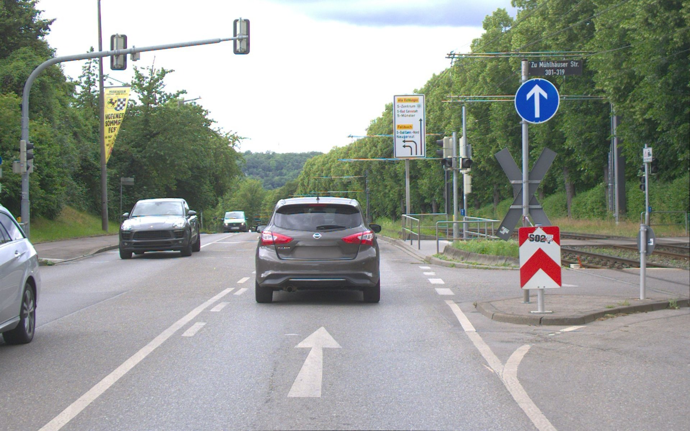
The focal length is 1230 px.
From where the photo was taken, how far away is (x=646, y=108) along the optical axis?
48.1 metres

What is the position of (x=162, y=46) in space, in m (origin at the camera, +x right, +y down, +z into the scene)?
(-4.82, -4.39, 32.99)

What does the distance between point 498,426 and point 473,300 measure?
31.7 ft

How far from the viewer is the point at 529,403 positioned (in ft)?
29.5

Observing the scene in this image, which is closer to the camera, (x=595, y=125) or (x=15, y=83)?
(x=15, y=83)

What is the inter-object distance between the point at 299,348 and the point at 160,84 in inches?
2411

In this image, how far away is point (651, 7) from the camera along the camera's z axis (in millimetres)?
42953

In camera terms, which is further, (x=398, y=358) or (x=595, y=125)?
(x=595, y=125)

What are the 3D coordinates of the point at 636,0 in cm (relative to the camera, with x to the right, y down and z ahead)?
(1147, -817, 4810)

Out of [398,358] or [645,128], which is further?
[645,128]

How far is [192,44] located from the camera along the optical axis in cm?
3296

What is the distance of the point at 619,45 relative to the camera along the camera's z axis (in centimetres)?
4927

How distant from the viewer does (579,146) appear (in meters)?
66.2

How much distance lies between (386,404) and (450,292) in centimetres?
1080

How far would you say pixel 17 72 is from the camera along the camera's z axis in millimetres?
50920

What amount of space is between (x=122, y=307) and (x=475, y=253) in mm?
14101

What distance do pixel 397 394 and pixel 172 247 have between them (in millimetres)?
24887

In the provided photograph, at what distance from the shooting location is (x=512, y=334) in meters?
13.5

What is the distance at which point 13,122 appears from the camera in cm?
4407

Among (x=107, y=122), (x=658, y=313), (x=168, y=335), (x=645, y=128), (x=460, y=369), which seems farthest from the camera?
(x=107, y=122)

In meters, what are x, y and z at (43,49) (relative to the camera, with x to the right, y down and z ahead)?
(-13.20, -7.12, 54.37)

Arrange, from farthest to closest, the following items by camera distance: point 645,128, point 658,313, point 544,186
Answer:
point 544,186 > point 645,128 > point 658,313

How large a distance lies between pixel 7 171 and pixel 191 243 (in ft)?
24.4
